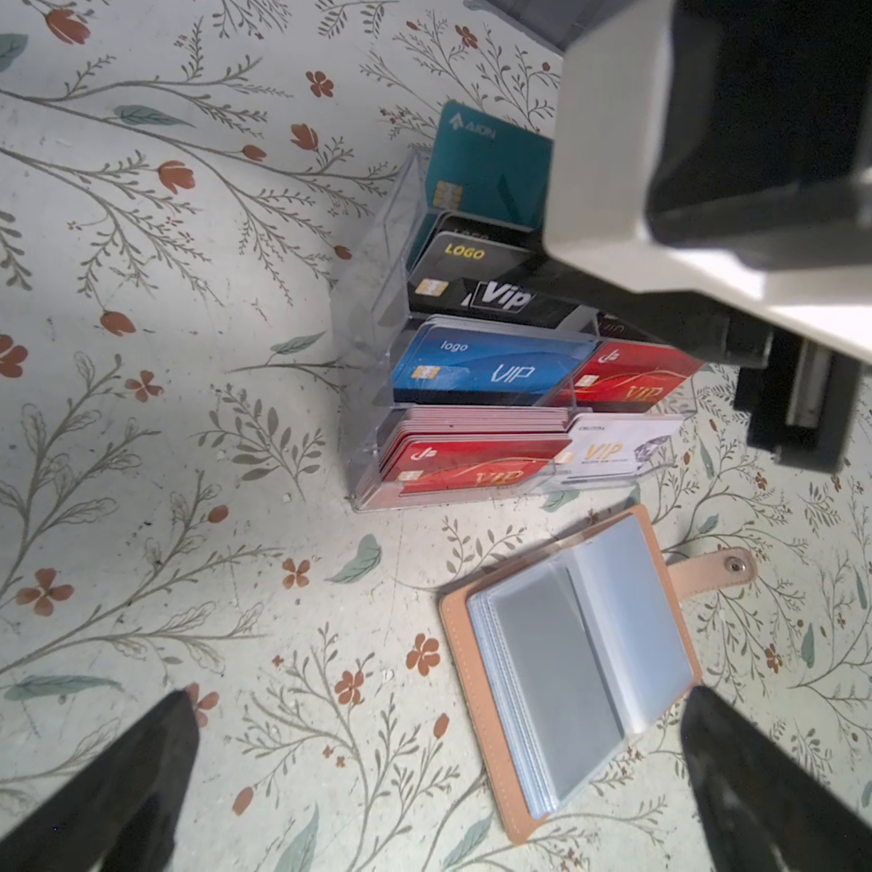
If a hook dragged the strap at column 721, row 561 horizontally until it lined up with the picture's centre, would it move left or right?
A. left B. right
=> A. left
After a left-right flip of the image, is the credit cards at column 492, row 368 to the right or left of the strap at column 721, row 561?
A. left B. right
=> B. right
